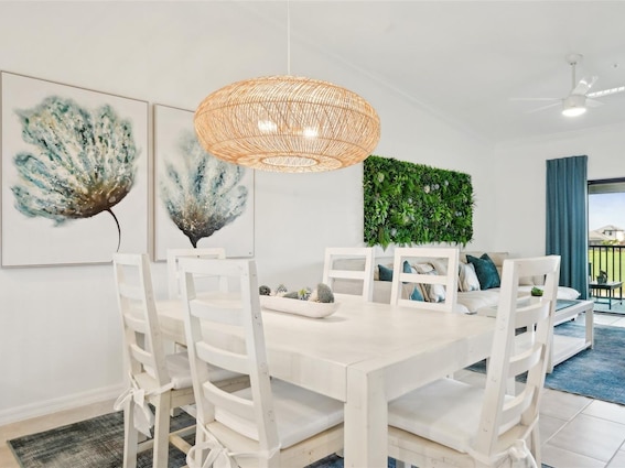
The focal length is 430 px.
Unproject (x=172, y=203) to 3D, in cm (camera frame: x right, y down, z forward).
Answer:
(-103, -23, 318)

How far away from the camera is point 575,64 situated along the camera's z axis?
159 inches

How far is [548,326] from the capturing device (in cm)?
141

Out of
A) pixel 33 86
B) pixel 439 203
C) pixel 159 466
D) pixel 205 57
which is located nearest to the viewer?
pixel 159 466

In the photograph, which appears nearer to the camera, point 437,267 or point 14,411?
point 14,411

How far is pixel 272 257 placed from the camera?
382 cm

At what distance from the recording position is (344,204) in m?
4.49

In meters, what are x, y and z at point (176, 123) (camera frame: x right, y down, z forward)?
(-1.01, -0.82, 3.22)

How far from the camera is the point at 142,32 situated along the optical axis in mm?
3034

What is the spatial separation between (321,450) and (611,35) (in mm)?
4113

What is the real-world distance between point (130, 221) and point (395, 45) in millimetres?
2817

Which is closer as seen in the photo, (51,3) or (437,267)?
(51,3)

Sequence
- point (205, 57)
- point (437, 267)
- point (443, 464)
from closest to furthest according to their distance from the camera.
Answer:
point (443, 464) → point (205, 57) → point (437, 267)

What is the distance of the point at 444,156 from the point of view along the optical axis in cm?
589

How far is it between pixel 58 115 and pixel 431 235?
14.2ft

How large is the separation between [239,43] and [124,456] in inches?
122

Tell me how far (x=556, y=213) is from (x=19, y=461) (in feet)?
22.0

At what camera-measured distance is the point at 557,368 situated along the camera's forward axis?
3397 millimetres

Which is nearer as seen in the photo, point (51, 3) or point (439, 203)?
point (51, 3)

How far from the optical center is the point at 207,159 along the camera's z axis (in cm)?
339

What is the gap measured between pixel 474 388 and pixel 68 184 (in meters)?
2.60

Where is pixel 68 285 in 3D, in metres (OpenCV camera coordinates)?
(-1.55, 0.33, 2.77)

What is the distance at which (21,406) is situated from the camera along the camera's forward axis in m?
2.58
